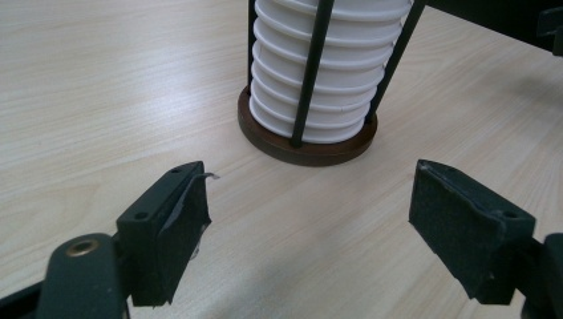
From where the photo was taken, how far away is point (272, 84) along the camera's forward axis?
0.171 meters

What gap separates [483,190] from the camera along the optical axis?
76 millimetres

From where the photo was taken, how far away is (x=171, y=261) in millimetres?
70

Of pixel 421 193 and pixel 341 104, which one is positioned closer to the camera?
pixel 421 193

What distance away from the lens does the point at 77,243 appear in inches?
2.40

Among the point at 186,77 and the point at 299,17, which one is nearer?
the point at 299,17

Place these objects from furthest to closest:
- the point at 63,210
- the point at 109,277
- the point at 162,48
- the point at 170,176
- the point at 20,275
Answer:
the point at 162,48 → the point at 63,210 → the point at 20,275 → the point at 170,176 → the point at 109,277

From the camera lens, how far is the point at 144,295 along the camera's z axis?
0.215 ft

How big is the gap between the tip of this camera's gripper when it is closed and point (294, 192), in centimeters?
6.4

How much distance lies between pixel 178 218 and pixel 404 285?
121mm

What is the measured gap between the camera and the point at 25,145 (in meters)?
0.175

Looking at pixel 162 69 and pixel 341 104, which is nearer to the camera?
pixel 341 104

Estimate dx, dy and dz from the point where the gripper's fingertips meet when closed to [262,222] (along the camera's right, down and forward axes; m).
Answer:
(-0.021, 0.028, 0.045)

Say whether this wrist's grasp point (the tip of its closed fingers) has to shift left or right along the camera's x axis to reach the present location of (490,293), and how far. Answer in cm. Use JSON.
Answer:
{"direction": "right", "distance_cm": 3.9}

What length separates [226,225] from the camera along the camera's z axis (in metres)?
0.153

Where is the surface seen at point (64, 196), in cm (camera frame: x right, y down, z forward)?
(-11.7, 2.0, 15.4)

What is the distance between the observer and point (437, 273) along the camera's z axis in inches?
5.82

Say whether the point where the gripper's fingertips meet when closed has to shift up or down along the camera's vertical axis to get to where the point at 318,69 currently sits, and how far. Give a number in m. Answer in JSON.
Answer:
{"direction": "up", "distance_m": 0.054}

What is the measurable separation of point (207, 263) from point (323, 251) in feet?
0.191

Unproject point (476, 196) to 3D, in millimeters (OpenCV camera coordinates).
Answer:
(50, 10, 73)

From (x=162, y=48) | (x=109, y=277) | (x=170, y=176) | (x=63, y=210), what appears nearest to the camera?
(x=109, y=277)

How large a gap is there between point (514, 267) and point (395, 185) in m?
0.126

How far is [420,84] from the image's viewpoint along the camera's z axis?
0.959ft

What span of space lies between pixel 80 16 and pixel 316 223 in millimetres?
345

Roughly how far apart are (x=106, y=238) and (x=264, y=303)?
8.7 centimetres

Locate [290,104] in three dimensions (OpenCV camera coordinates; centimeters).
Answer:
(0.6, -3.3, 17.3)

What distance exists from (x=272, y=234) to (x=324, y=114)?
0.249ft
